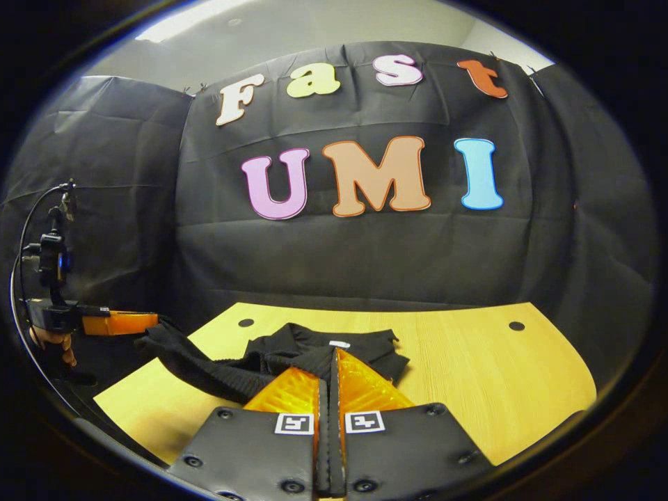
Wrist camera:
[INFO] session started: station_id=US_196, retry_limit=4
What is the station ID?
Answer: The station ID is US_196.
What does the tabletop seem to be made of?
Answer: Light wood or wood laminate
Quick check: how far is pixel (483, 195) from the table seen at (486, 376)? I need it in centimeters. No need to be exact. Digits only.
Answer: 63
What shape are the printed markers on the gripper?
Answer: Roughly square
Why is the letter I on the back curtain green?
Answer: The letter I is actually blue, not green.
